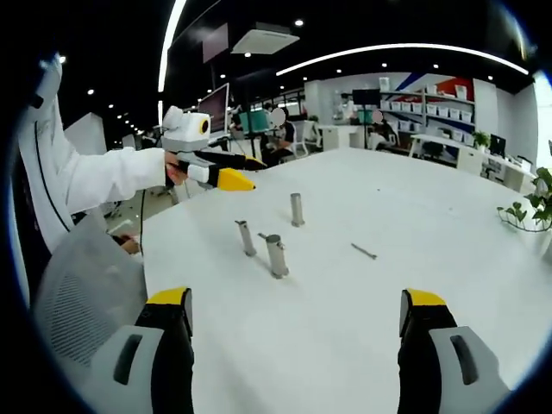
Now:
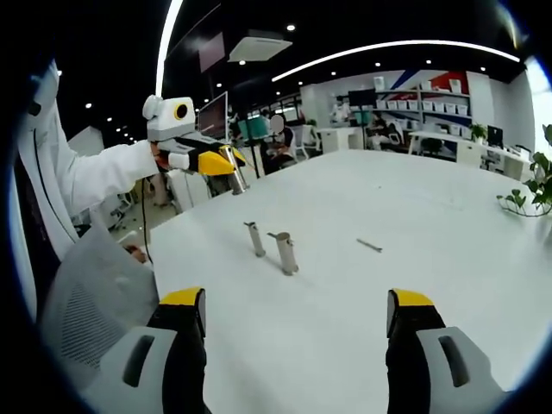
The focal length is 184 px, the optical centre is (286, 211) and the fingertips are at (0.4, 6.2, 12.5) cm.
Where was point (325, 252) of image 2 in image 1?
[318, 256]
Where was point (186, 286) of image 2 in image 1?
[173, 285]
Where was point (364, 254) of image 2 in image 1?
[358, 260]
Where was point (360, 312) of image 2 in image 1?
[350, 321]
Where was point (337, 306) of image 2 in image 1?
[326, 314]
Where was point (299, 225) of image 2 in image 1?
[293, 226]
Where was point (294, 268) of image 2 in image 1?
[284, 271]
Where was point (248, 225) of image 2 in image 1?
[239, 223]
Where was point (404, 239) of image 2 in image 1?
[401, 246]
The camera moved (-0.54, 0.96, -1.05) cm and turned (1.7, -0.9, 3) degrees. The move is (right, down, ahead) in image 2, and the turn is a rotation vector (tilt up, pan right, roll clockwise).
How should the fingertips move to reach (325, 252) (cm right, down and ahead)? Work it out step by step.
Same point in image 1: (318, 256)
Lens distortion: small
With the camera's turn undone = (318, 256) rotated by (-1.7, 0.9, -3) degrees = (324, 260)
Disparity in y = 260 - 252 = 8 px, too small to triangulate
Depth by eye ≈ 29.5 cm
Right of the camera ≈ 6.4 cm
Down from the camera ≈ 6.7 cm
Offset = (right, down, depth) - fingertips = (6.4, 6.7, 29.5) - (0.4, 6.2, 12.5) = (6.0, 0.5, 17.0) cm
If I closed now, would that point be between the fingertips? no
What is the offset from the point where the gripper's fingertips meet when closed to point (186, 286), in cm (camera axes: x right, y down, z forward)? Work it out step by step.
Same point in image 1: (173, 285)
Lens distortion: significant, but it mostly cancels in the depth
With the camera's turn undone = (173, 285) rotated by (-1.7, 0.9, -3) degrees = (180, 296)
Disparity in y = 296 - 286 = 10 px
Pixels from centre = 296 - 211 = 85 px
Depth = (focal length × move down - pixels from centre × move ahead) / disparity = (184 × 0.96 - 85 × (-1.05)) / 10 = (176.64 - (-89.25)) / 10 = 265.89 / 10 = 26.6 cm
Right of the camera ≈ -17.3 cm
Down from the camera ≈ 13.0 cm
Offset = (right, down, depth) - fingertips = (-17.3, 13.0, 26.6) - (0.4, 6.2, 12.5) = (-17.7, 6.8, 14.1) cm
If I closed now, would that point be between the fingertips? no
